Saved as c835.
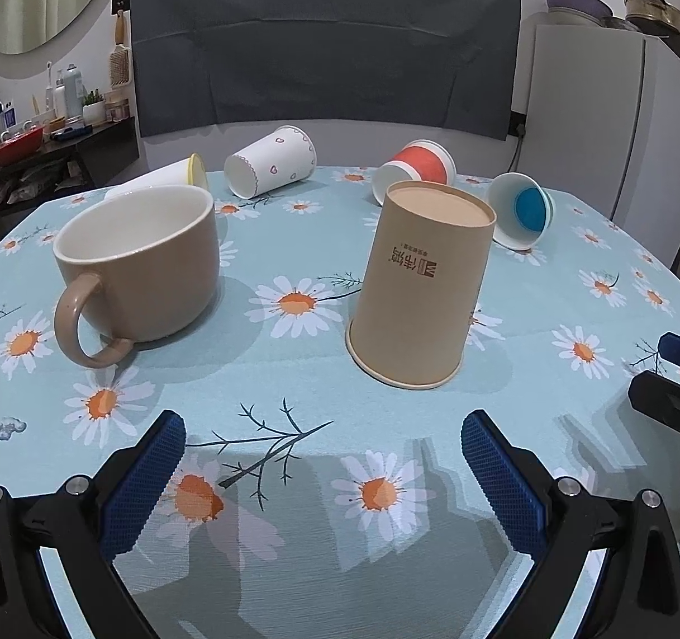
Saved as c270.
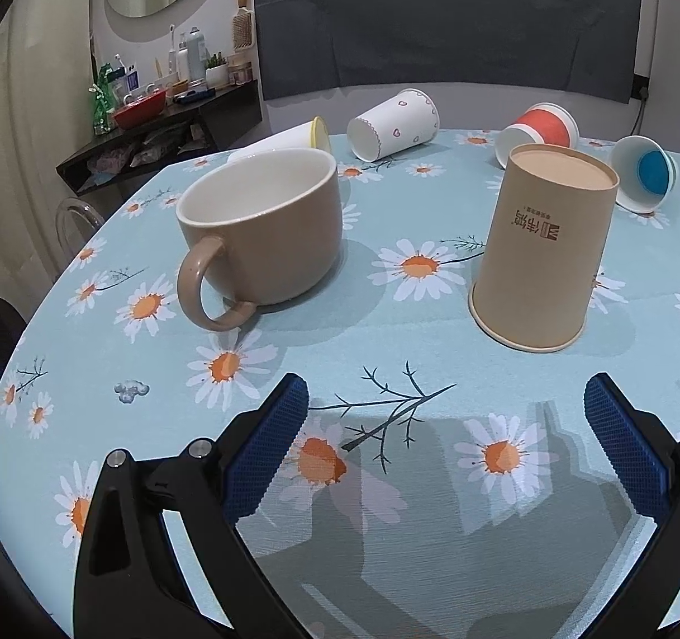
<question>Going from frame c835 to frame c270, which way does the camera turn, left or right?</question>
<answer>left</answer>
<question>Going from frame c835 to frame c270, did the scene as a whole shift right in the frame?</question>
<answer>yes</answer>
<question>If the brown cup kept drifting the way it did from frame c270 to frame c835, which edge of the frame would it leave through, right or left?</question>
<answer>left</answer>
